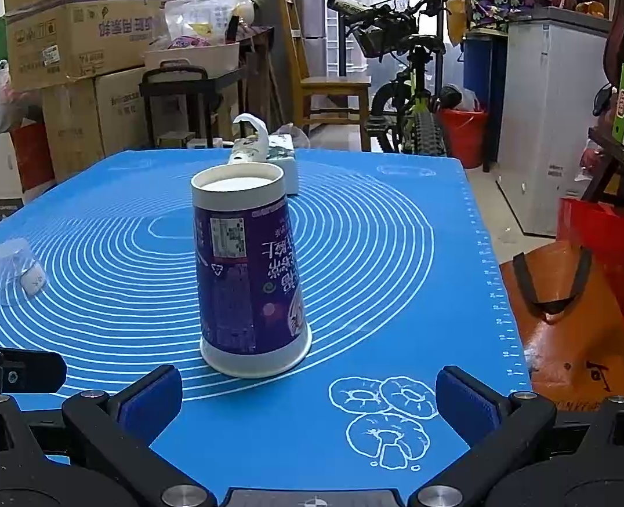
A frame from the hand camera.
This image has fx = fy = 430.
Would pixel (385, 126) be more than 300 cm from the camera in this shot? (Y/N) N
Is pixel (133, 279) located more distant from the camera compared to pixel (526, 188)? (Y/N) N
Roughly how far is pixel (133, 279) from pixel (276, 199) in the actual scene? Looks like 21.7 cm.
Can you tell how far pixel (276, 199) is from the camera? 24.3 cm from the camera.
